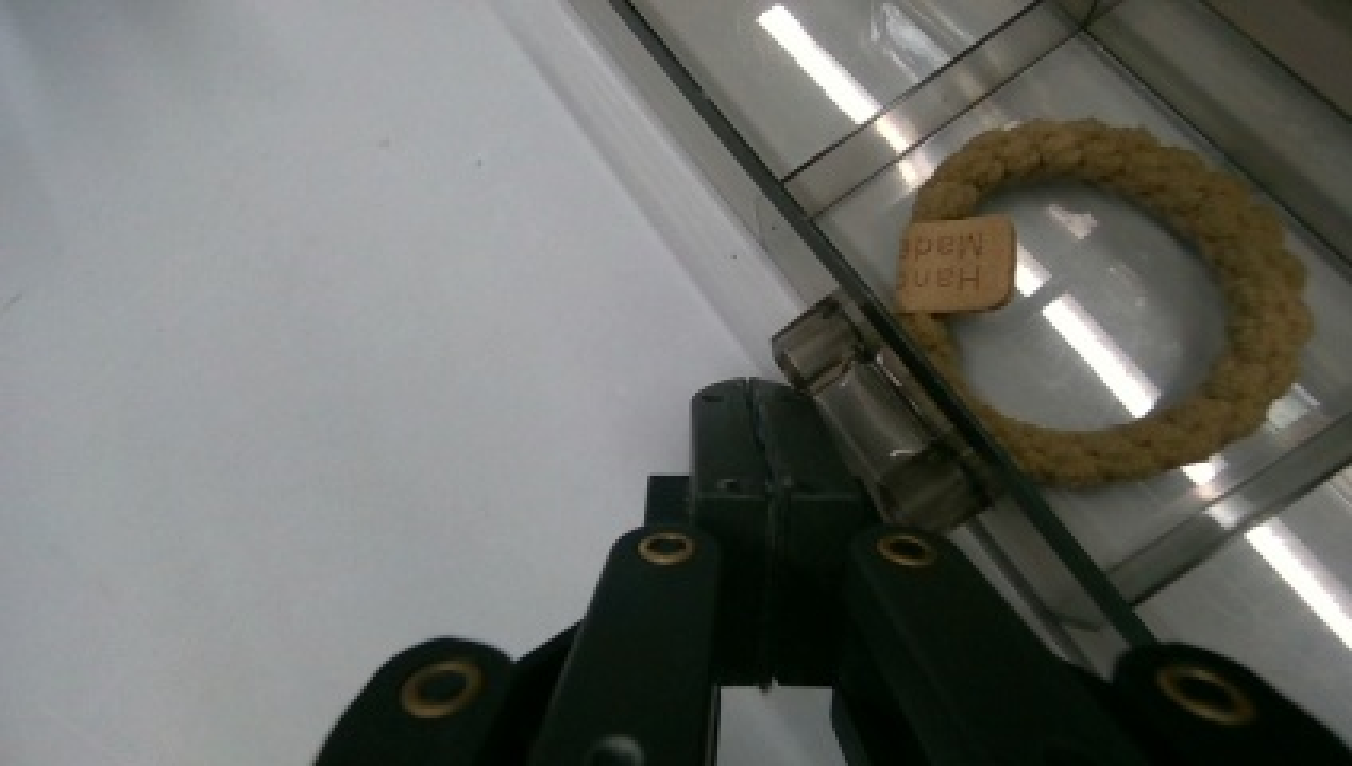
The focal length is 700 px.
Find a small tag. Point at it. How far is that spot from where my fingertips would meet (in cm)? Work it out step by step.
Where the fingertips would meet: pixel (729, 423), depth: about 11.2 cm
Small tag: pixel (961, 256), depth: about 10.1 cm
Forward = object depth - fingertip depth = 10.1 - 11.2 = -1.1 cm
Right of the fingertips: about 3.3 cm
Down from the fingertips: about -2.5 cm
Distance = sqrt(forward^2 + right^2 + down^2) = sqrt((-1.1)^2 + 3.3^2 + (-2.5)^2) = 4.3 cm
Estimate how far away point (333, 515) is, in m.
0.12
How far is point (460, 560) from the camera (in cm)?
11.6
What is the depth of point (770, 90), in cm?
12.9
